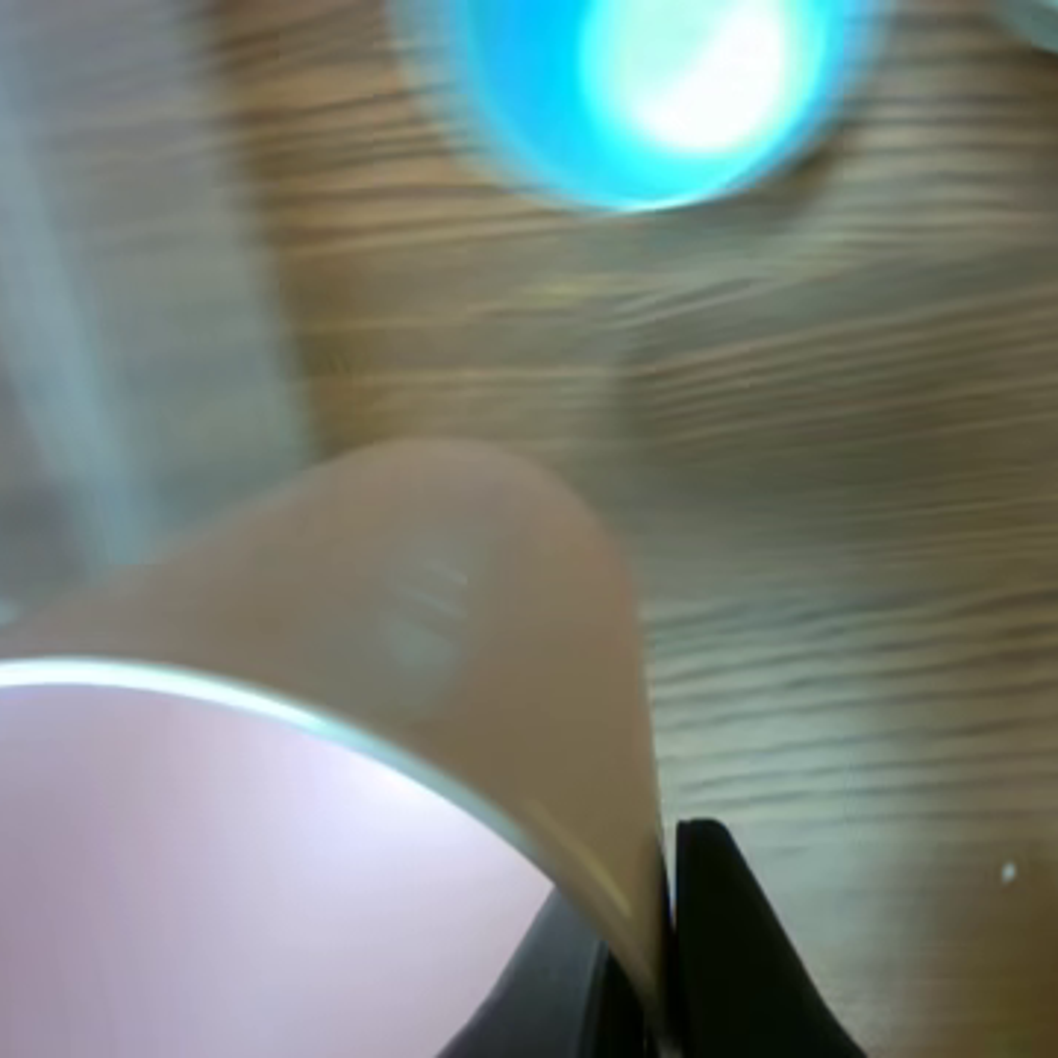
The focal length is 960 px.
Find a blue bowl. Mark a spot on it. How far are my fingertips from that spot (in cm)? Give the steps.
Where the fingertips would meet: pixel (644, 875), depth ≈ 9.5 cm
Blue bowl: pixel (639, 104), depth ≈ 24.3 cm
Forward = object depth - fingertip depth = 24.3 - 9.5 = 14.8 cm
Right of the fingertips ≈ -0.2 cm
Down from the fingertips ≈ -14.2 cm
Total distance = √(forward² + right² + down²) = √(14.8² + (-0.2)² + (-14.2)²) = 20.5 cm
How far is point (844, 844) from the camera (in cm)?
29.9
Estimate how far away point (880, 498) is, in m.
0.26
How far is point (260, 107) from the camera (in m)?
0.26
